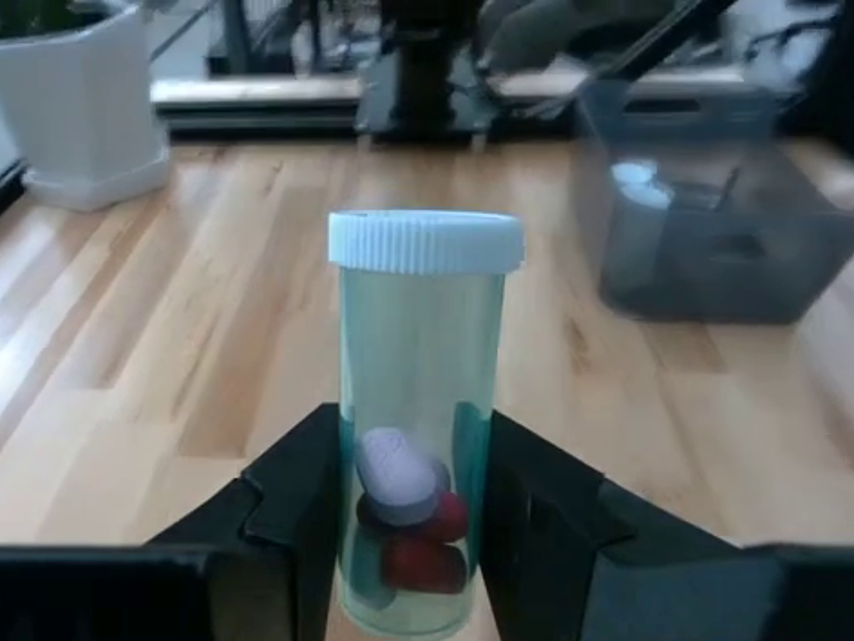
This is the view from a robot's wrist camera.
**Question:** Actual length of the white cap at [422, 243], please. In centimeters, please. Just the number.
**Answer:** 2.6

